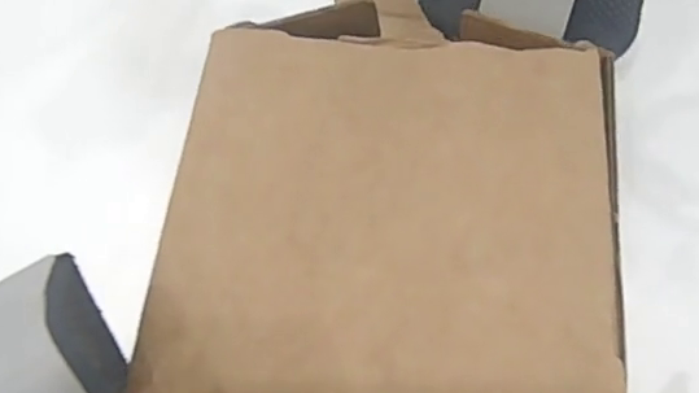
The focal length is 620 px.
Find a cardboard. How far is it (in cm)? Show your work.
Location: (385, 276)
Opposite edges: (171, 206), (616, 234)
Size in pixels = √((616 - 171)² + (234 - 206)²) = 446 px
Physical size ≈ 7.8 cm
Distance from the camera = focal length × physical size / size in pixels = 620 × 7.8 / 446 = 10.8 cm
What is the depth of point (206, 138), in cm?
11.6
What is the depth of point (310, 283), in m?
0.103
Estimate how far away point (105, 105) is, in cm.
22.0
